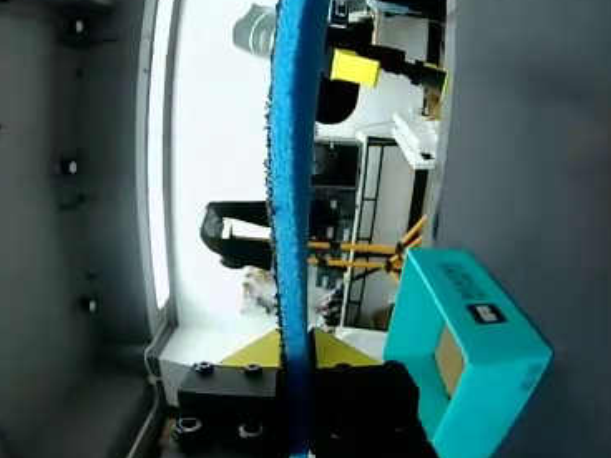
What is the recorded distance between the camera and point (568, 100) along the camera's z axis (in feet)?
1.177

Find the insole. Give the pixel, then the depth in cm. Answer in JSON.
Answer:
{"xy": [293, 105], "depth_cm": 6.1}

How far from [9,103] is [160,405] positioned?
132.16 inches

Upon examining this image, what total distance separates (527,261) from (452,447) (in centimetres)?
31.1

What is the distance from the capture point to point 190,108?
303.5 centimetres

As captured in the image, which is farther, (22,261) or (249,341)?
(249,341)

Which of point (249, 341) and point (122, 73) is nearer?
point (122, 73)

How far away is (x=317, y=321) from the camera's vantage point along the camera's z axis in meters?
3.473

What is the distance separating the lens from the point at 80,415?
256.4 centimetres

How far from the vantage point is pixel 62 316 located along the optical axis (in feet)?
8.867

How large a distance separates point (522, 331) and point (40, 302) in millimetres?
3300

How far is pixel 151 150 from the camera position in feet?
9.171

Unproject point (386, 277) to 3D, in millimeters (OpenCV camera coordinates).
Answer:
(791, 490, 3382)

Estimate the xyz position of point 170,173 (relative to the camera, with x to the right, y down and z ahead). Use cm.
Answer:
(-133.9, -53.3, 326.1)

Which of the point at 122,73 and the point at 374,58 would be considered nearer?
the point at 374,58

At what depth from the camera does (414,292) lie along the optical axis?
74.7 cm

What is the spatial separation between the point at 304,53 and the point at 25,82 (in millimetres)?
3012

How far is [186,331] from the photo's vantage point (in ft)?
12.529
